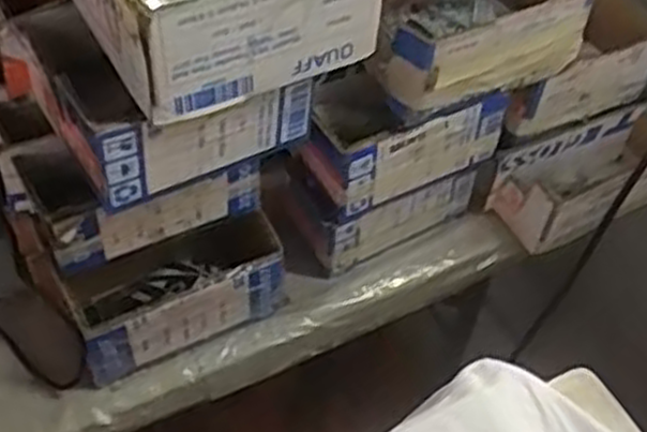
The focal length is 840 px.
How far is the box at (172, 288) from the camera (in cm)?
65.8
